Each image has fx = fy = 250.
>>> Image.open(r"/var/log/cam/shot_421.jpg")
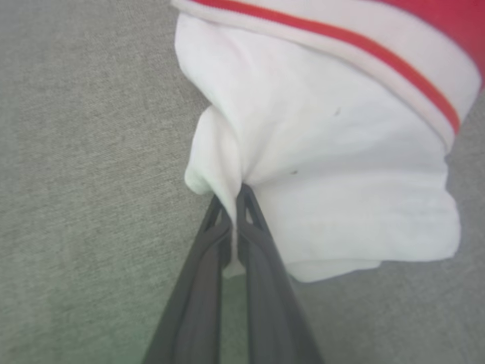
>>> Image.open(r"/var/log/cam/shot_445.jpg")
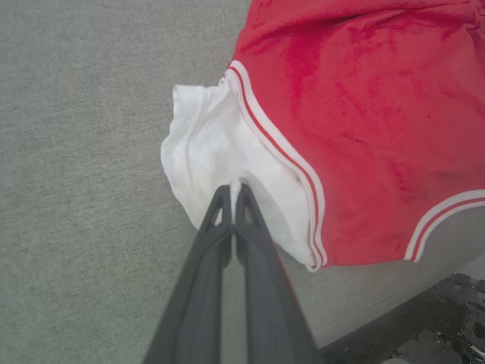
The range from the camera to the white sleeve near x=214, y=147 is 16.8 centimeters.
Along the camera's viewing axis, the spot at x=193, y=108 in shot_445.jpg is 17.1 centimeters out.
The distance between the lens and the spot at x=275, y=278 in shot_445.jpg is 6.4 centimeters.
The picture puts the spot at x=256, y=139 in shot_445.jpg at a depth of 18.0 centimeters.
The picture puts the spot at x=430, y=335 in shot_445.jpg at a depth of 33.8 centimeters.
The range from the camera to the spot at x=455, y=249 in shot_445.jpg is 20.3 centimeters.
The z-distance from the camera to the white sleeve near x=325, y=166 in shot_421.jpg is 10.3 centimeters.
